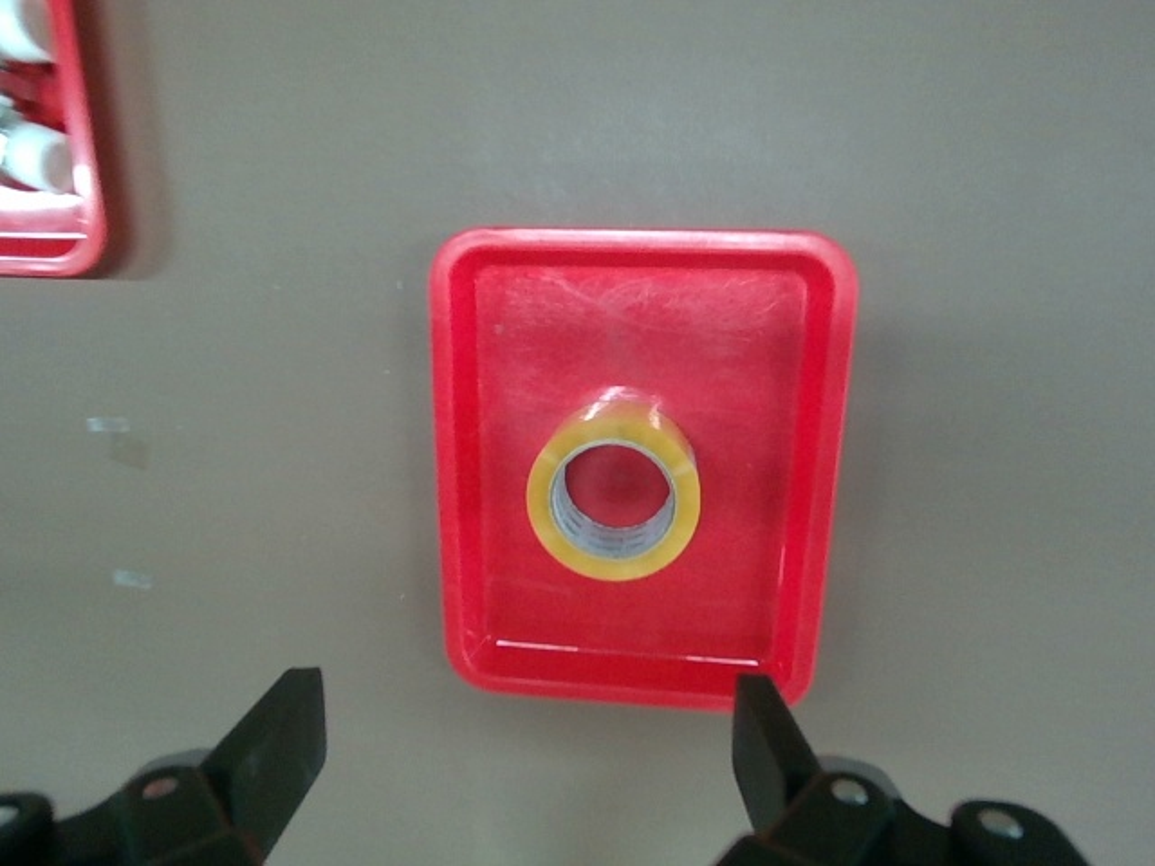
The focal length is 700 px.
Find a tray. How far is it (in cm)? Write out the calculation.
Location: (491, 363)
Endpoints: (639, 703), (644, 231)
Span in the image = √((644 − 639)² + (703 − 231)²) = 472 px
True span ≈ 33.1 cm
Depth = focal length × true span / span in the image = 700 × 33.1 / 472 = 49.1 cm
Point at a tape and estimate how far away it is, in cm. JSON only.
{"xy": [612, 491], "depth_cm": 49.9}
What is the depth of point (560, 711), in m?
0.55
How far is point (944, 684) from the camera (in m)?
0.51
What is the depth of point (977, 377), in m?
0.45
